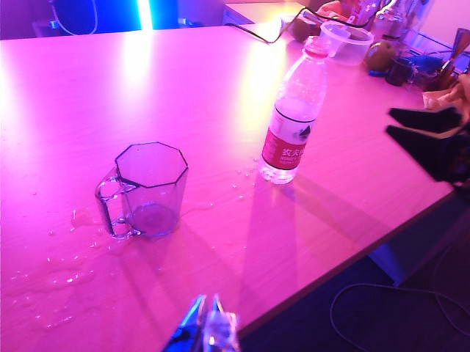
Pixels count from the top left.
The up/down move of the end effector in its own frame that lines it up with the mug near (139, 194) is 11.6 centimetres down.
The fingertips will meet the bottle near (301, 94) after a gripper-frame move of 8.8 centimetres to the right, 4.4 centimetres down and 39.3 centimetres forward.
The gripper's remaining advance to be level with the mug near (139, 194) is 24.6 centimetres.
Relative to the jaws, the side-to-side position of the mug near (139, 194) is 10.5 centimetres to the left.
